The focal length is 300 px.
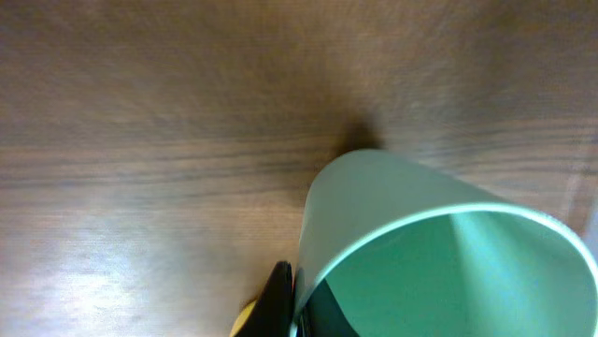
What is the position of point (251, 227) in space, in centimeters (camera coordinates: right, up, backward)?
(-2.8, -3.3, -17.2)

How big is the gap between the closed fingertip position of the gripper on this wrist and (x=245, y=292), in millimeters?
106

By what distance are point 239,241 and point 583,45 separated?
0.658 ft

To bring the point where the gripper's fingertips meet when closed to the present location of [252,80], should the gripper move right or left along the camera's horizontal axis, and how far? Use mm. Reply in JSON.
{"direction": "left", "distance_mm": 22}

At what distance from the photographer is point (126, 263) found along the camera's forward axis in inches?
7.00

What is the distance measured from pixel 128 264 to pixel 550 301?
20.0cm

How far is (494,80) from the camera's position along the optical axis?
14.9cm

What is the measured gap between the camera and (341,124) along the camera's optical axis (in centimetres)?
15.4

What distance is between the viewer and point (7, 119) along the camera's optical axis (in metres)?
0.149

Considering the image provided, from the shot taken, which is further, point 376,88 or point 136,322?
point 136,322

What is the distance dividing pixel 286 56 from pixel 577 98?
0.149 metres

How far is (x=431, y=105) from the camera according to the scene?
0.152 m

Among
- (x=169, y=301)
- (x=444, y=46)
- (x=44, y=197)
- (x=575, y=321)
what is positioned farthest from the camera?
(x=169, y=301)

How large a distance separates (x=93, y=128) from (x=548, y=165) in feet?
0.792

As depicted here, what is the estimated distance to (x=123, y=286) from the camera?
0.601 ft

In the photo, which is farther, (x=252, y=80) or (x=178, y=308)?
(x=178, y=308)

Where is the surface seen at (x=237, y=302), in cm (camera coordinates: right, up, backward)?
(-3.9, -8.3, -18.9)

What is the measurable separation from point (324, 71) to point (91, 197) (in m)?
0.142

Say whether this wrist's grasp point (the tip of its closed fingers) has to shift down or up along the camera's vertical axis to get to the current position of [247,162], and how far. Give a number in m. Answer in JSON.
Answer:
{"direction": "up", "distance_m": 0.037}

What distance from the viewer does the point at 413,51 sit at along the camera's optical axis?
0.472 ft

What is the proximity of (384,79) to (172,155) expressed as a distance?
0.374ft

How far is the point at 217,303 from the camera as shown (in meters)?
0.189

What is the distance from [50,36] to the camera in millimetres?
138

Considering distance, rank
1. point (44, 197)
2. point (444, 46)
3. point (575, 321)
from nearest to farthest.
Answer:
point (575, 321) < point (444, 46) < point (44, 197)

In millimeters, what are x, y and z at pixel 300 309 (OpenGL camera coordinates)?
(0, -33, -70)

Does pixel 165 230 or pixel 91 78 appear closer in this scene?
pixel 91 78

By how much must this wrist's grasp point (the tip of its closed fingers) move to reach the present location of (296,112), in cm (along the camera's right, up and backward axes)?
(-0.1, 6.2, -5.6)
